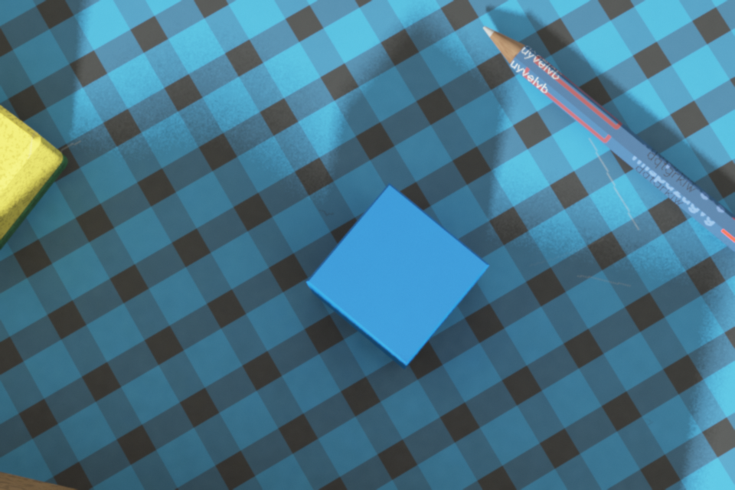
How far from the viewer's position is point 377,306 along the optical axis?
15.67 inches

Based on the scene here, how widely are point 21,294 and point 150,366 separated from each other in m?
0.050

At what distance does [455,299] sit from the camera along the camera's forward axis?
398 mm

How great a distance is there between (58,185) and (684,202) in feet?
0.691

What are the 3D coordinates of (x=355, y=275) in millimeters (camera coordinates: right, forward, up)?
(-4, 399, -9)

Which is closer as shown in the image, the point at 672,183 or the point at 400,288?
the point at 400,288

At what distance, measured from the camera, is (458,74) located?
0.448m

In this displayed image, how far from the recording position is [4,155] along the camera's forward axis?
1.334ft

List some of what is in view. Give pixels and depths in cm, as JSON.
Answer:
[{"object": "cube", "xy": [396, 276], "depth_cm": 39.9}]

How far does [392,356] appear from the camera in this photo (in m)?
0.414

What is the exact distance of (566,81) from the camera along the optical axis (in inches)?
17.24

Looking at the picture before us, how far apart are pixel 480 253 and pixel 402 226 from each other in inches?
1.90

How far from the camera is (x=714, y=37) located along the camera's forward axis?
17.66 inches

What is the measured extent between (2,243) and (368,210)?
128 millimetres

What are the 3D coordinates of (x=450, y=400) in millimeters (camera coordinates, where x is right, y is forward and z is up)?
(28, 434, -51)

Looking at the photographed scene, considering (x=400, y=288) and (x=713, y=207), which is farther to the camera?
(x=713, y=207)

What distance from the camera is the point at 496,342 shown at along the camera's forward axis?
436 millimetres

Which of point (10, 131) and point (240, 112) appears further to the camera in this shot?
point (240, 112)
